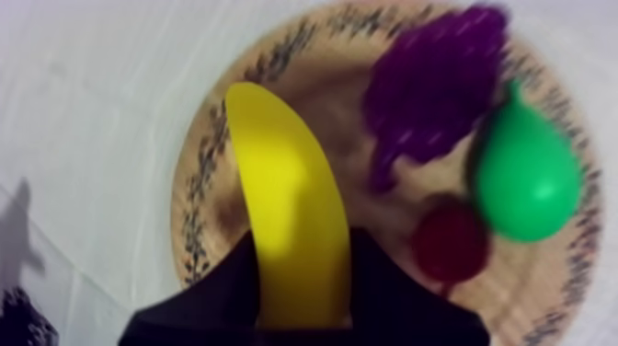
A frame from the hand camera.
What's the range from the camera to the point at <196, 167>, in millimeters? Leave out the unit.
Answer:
248
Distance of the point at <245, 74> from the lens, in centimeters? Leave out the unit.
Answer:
23.9
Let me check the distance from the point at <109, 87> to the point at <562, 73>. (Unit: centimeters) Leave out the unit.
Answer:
37.0
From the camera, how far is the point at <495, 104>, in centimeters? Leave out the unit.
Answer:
19.5
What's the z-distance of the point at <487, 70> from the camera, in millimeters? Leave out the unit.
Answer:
170
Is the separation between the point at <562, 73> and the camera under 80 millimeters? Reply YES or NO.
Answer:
NO
